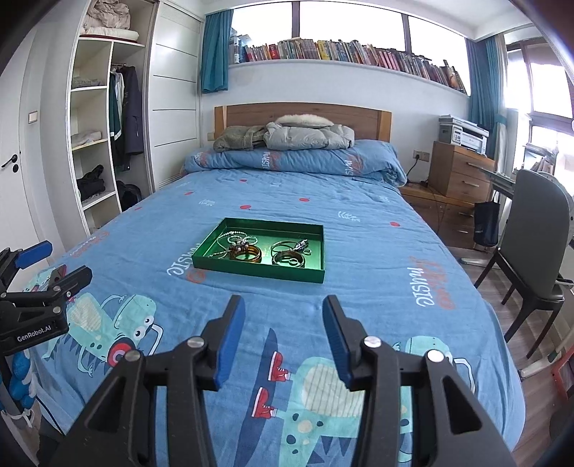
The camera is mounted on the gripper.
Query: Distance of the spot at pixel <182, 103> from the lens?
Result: About 1531 mm.
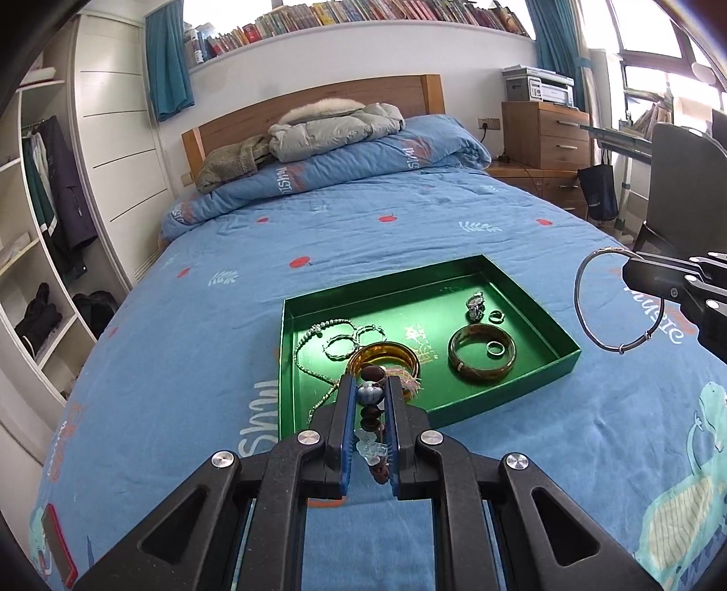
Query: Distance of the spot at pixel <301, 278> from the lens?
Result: About 479 mm.
